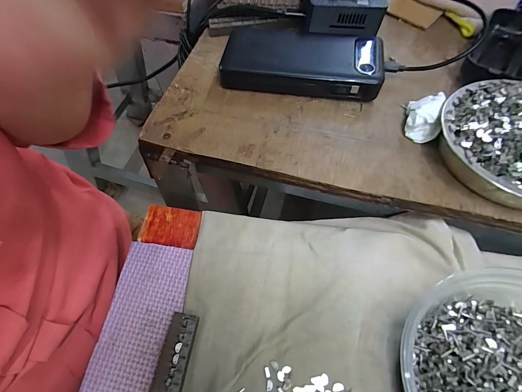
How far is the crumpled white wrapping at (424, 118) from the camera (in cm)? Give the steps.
Edge pixels: (425, 96), (425, 143)
True span ≈ 4.1 cm
Span in pixels = 143 - 96 = 47 px
Focal length ≈ 290 px
Depth = focal length * true span / span in pixels = 290 * 4.1 / 47 = 25.3 cm
